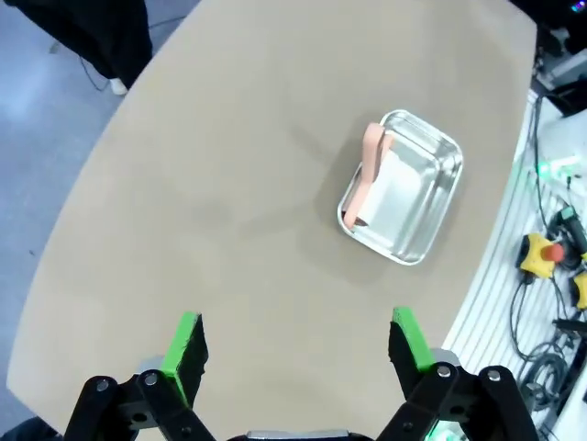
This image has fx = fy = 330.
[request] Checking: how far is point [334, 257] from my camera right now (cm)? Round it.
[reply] 44 cm.
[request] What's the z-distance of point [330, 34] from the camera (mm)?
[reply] 468 mm.
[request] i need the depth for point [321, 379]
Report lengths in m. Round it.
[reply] 0.42 m.
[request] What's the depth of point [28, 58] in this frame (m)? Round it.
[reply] 1.26 m.
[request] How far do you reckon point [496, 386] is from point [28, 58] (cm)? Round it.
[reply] 217 cm.
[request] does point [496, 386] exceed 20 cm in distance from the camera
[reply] No.
